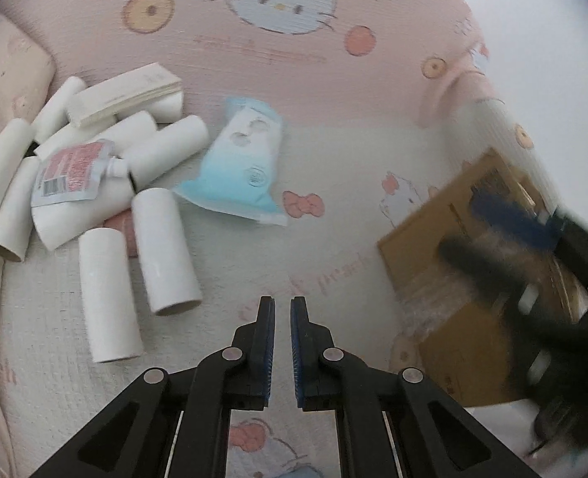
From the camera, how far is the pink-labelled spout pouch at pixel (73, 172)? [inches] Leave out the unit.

6.0

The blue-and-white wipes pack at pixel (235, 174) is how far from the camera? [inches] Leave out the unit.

9.3

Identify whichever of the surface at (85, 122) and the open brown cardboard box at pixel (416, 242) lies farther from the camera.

open brown cardboard box at pixel (416, 242)

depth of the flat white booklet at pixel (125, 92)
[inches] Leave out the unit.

8.2

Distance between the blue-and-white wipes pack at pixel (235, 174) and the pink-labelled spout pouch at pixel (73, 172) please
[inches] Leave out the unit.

6.2

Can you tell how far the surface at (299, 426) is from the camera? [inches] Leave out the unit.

7.6

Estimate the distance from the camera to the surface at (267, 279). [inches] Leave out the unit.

9.9

